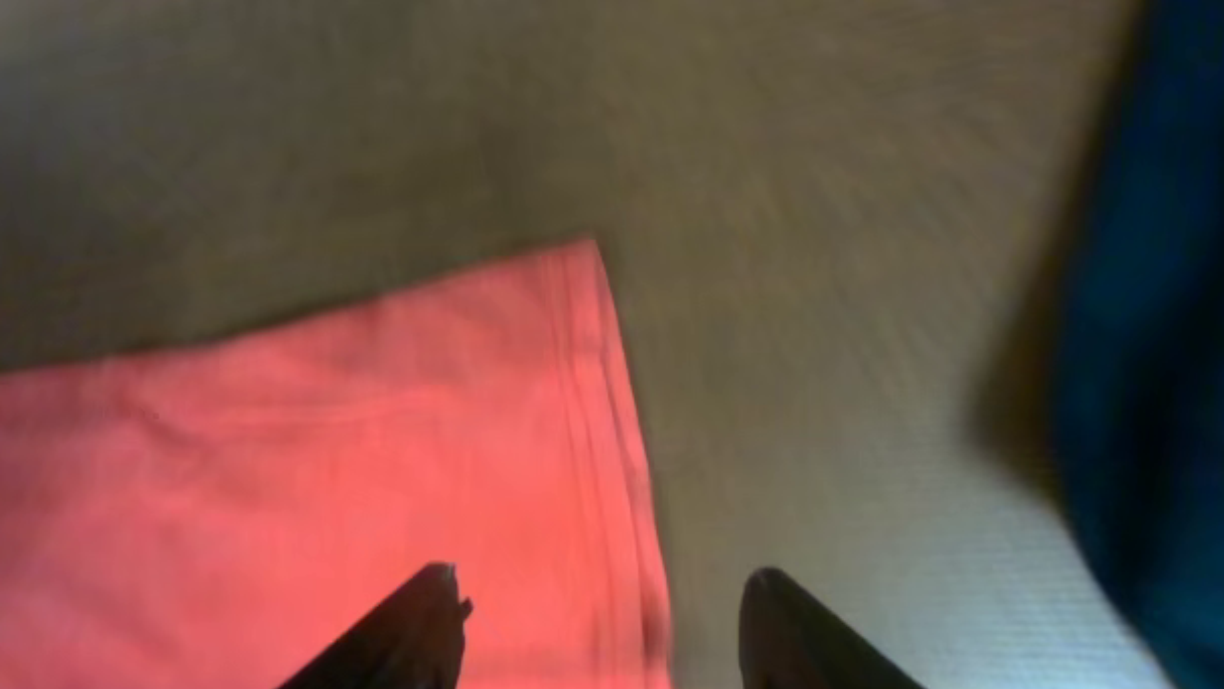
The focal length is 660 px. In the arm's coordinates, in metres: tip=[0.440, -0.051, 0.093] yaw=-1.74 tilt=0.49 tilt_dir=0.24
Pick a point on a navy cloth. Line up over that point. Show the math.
Navy cloth: pixel (1154, 343)
Spot straight below the gripper: (672, 483)
Offset right in the picture ≈ 0.115 m
Offset up in the picture ≈ 0.040 m
Picture right, in the arm's axes = (cos(yaw), sin(yaw)) = (cos(-1.74), sin(-1.74)) = (-0.168, -0.986)
Picture up, in the arm's axes = (-sin(yaw), cos(yaw)) = (0.986, -0.168)
Move = offset right × picture right + offset up × picture up = 0.115 × (-0.168, -0.986) + 0.040 × (0.986, -0.168) = (0.020, -0.120) m
New position = tip + move = (0.440, -0.051) + (0.020, -0.120) = (0.460, -0.171) m
Distance to move = √(0.020² + (-0.120)²) = 0.122 m
Lined up before moving (within 0.02 m)? 0.122 ≥ 0.02, so no
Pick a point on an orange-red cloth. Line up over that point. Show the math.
Orange-red cloth: pixel (214, 490)
Spot straight below the gripper: (672, 483)
Offset right in the picture ≈ -0.162 m
Offset up in the picture ≈ -0.010 m
Picture right, in the arm's axes = (cos(yaw), sin(yaw)) = (cos(-1.74), sin(-1.74)) = (-0.168, -0.986)
Picture up, in the arm's axes = (-sin(yaw), cos(yaw)) = (0.986, -0.168)
Move = offset right × picture right + offset up × picture up = -0.162 × (-0.168, -0.986) + (-0.010) × (0.986, -0.168) = (0.017, 0.161) m
New position = tip + move = (0.440, -0.051) + (0.017, 0.161) = (0.457, 0.110) m
Distance to move = √(0.017² + 0.161²) = 0.162 m
Lined up before moving (within 0.02 m)? 0.162 ≥ 0.02, so no
